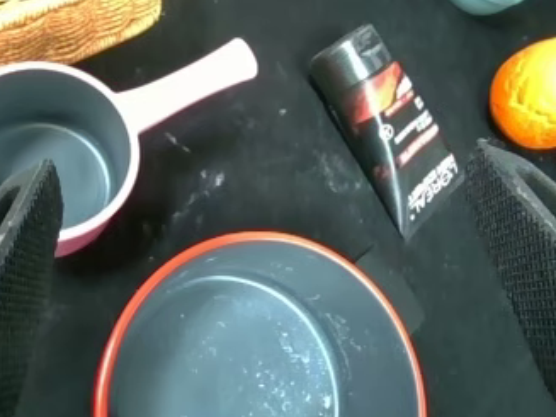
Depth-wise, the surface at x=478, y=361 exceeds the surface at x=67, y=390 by 9.7 cm.
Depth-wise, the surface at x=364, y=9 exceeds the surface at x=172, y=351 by 13.0 cm.
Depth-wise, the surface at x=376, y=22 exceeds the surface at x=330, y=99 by 5.8 cm.
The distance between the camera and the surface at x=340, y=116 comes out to 35.4 cm.
